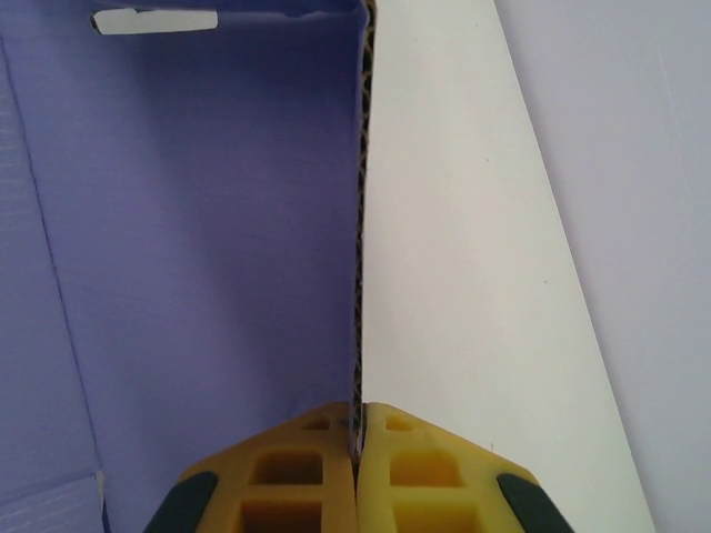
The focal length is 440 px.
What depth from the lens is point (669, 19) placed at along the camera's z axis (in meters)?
0.350

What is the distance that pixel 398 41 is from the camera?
322 mm

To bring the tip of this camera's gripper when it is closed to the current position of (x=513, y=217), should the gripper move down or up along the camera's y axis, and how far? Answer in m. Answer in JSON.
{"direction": "up", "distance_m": 0.081}

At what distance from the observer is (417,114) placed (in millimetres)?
326

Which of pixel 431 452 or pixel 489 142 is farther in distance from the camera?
pixel 489 142

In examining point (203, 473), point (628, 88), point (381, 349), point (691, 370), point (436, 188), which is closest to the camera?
point (203, 473)

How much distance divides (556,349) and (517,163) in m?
0.186

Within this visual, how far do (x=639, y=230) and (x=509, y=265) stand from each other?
151mm

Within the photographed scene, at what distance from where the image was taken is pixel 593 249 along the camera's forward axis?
46.1 centimetres

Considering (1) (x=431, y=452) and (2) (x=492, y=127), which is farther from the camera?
(2) (x=492, y=127)

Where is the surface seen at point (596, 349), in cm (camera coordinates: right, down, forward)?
(26.9, 9.5, 48.7)

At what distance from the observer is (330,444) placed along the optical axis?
0.240 feet

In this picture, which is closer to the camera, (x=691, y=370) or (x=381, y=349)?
(x=381, y=349)

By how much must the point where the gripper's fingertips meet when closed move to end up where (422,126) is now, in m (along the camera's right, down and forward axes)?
(0.048, -0.142, 0.236)

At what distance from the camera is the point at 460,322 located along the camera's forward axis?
330 mm

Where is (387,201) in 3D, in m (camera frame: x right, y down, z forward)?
(0.020, -0.043, 0.293)

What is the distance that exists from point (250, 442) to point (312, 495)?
19 mm

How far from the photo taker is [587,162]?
433 mm

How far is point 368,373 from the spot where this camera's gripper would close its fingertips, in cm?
17.4

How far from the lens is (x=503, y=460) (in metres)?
0.069

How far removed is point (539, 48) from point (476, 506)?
47.0cm

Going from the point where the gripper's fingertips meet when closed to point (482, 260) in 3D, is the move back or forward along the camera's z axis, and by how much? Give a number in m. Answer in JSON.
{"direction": "forward", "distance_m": 0.266}

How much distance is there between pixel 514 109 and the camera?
1.413 ft

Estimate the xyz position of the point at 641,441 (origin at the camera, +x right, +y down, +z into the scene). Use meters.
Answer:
(0.335, 0.208, 0.507)

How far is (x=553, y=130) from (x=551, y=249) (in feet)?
0.400

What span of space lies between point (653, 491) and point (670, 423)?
0.108 m

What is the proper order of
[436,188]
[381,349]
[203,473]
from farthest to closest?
[436,188] > [381,349] > [203,473]
